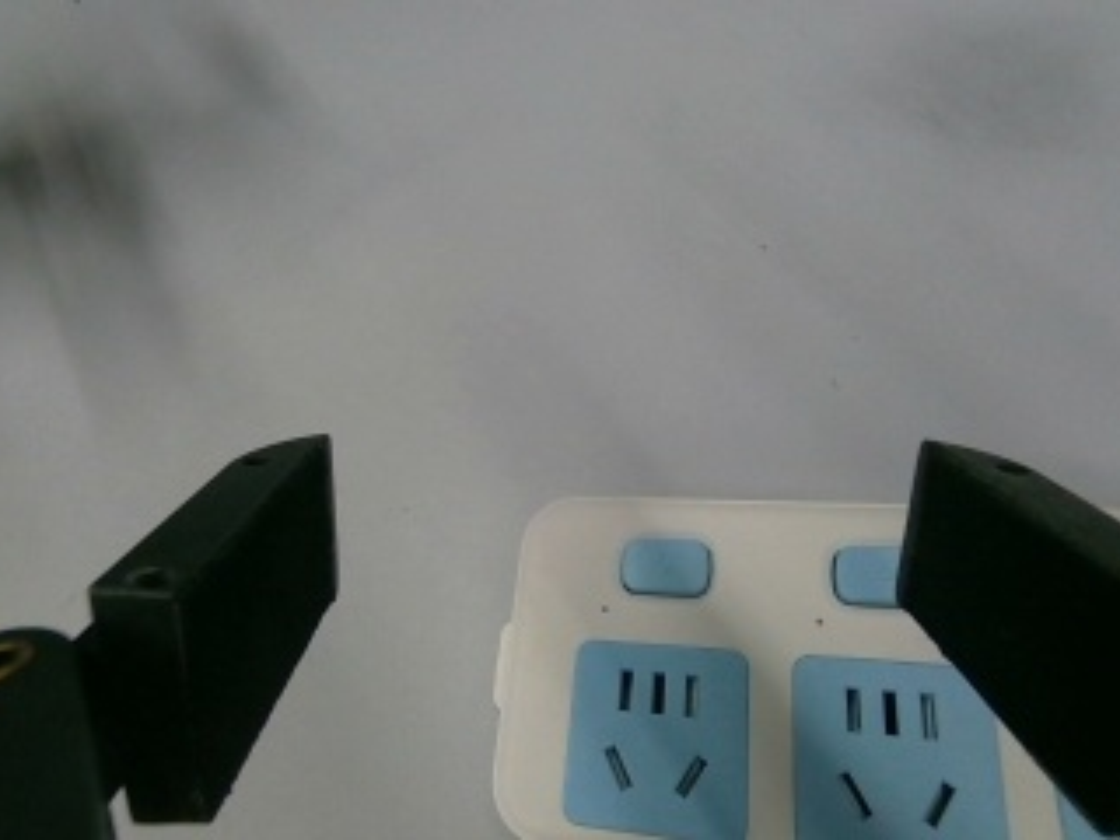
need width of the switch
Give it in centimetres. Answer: 1.2
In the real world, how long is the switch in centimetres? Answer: 1.9
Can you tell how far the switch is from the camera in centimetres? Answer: 15.8
